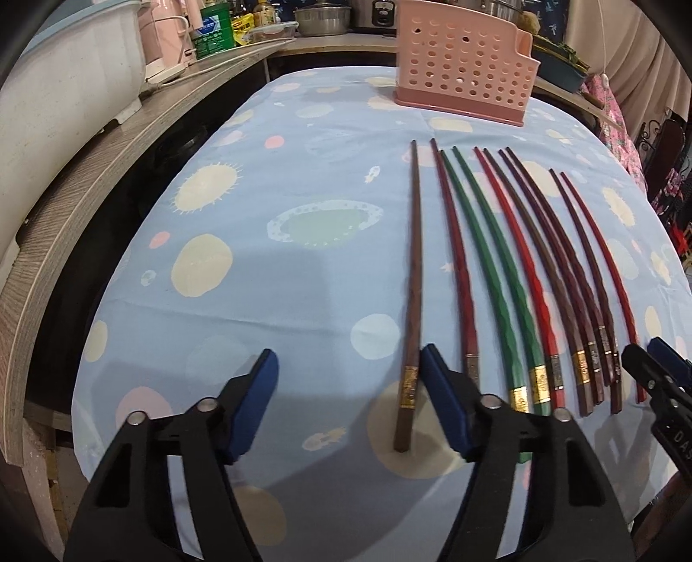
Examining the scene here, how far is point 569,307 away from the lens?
0.406ft

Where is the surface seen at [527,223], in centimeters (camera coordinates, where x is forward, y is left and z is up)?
(16.1, -13.4, 4.2)

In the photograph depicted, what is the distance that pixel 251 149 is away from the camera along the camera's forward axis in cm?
22.6

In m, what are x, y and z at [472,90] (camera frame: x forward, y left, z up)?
(0.238, -0.154, 0.234)

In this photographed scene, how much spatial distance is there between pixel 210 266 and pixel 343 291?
3.45 inches

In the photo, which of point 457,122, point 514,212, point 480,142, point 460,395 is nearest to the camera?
point 460,395

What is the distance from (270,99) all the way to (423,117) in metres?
0.214

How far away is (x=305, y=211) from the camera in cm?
17.4

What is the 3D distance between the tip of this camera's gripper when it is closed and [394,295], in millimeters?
38

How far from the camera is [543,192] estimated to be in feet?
0.604

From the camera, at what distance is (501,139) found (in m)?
0.226

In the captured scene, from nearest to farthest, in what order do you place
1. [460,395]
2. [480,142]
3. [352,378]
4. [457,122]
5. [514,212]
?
[460,395] → [352,378] → [514,212] → [480,142] → [457,122]

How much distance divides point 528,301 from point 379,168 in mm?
145

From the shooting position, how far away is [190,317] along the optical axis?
13.6 centimetres

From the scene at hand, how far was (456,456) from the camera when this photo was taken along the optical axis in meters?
0.094

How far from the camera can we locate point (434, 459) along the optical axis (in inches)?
3.73

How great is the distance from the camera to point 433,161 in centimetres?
20.2

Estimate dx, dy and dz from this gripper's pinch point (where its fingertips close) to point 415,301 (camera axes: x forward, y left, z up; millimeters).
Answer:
(6, -36, 24)

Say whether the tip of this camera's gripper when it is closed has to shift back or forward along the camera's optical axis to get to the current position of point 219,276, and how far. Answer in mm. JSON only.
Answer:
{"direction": "forward", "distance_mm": 20}

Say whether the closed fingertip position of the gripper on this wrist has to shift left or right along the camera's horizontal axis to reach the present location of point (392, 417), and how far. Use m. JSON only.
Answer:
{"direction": "right", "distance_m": 0.021}

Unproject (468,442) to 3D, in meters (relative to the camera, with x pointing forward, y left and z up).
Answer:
(0.061, -0.035, -0.047)

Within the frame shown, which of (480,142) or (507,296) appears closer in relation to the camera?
(507,296)

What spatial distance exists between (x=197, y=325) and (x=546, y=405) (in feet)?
0.638

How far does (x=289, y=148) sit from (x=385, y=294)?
0.550 ft

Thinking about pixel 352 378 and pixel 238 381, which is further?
pixel 352 378

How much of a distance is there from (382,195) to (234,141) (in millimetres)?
181
